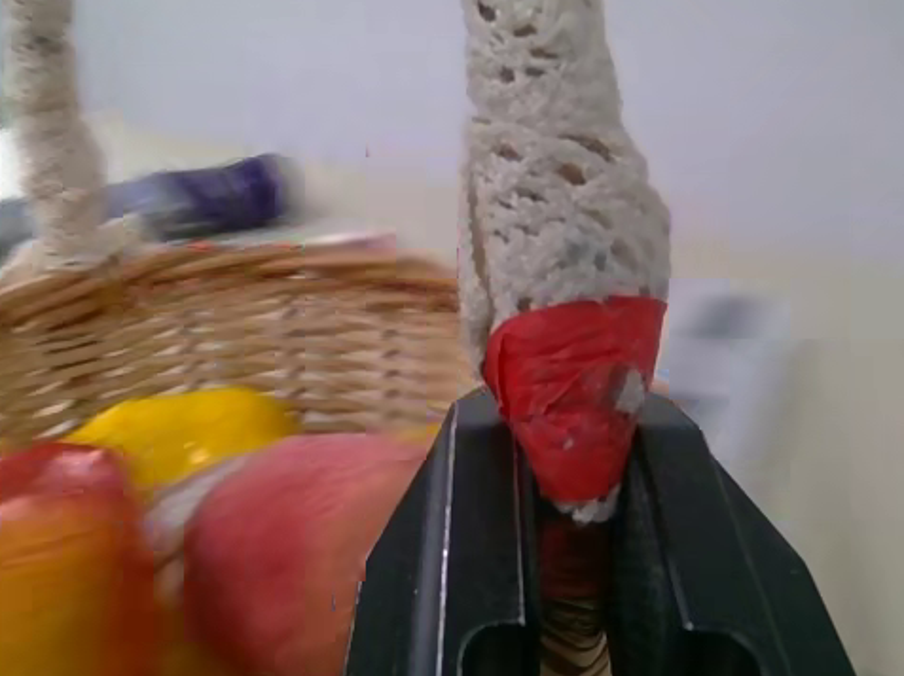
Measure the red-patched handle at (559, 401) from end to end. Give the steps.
Actual size ≈ 1.7 cm
Edges: (540, 487), (583, 301)
Apparent size = √((583 - 540)² + (487 - 301)²) = 191 px
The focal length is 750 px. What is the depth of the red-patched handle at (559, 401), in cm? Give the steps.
Depth = focal length · actual size / apparent size = 750 · 1.7 / 191 = 6.7 cm
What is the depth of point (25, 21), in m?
0.19
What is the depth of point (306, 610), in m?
0.13
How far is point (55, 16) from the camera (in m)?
0.20
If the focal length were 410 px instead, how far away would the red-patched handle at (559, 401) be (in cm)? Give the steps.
Depth = focal length · actual size / apparent size = 410 · 1.7 / 191 = 3.6 cm
